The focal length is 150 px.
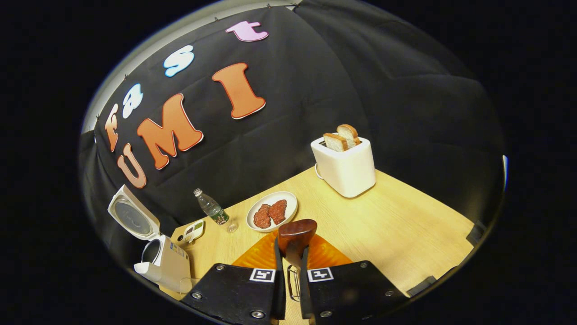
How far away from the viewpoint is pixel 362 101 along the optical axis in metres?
0.59

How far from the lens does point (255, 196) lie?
664 mm

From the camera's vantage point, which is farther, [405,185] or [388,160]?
[388,160]

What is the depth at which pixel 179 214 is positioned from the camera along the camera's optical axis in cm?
65.6

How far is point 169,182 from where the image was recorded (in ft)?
1.89

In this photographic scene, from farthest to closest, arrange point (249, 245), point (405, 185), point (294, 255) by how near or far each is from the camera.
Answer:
point (249, 245) → point (405, 185) → point (294, 255)

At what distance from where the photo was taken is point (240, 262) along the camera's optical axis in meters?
0.07

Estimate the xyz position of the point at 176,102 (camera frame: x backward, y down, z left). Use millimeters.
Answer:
(-447, -342, 531)

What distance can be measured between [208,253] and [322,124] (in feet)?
2.62

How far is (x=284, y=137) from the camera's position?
642mm

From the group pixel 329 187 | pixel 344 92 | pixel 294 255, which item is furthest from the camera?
pixel 344 92

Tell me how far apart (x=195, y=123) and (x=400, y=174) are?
41.68 inches

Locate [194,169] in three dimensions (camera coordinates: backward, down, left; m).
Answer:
(-0.593, 0.014, 0.461)

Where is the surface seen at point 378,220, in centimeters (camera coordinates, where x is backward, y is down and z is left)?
(-25.7, 14.0, -20.3)

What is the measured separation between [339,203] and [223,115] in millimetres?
595

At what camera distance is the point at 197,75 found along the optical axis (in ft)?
1.41

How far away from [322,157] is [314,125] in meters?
0.30

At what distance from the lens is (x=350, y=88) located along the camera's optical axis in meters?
0.59

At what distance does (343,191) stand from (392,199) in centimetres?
14.2

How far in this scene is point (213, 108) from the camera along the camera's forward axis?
52.1 centimetres

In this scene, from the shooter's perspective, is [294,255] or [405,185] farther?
[405,185]

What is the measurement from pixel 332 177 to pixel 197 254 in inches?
23.99

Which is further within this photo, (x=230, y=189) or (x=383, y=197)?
(x=230, y=189)
